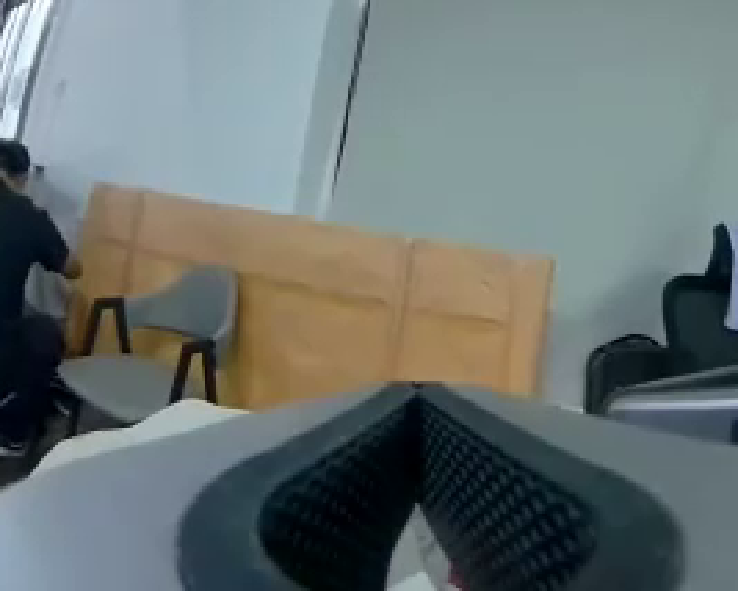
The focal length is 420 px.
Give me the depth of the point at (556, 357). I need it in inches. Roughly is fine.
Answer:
52 inches
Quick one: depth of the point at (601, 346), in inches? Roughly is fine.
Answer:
50 inches
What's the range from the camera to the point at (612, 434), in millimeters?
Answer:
84 millimeters
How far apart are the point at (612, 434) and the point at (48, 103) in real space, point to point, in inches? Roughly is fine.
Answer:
125 inches
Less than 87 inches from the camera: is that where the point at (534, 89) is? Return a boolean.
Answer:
True
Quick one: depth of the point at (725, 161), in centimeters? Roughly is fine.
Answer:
101 centimeters
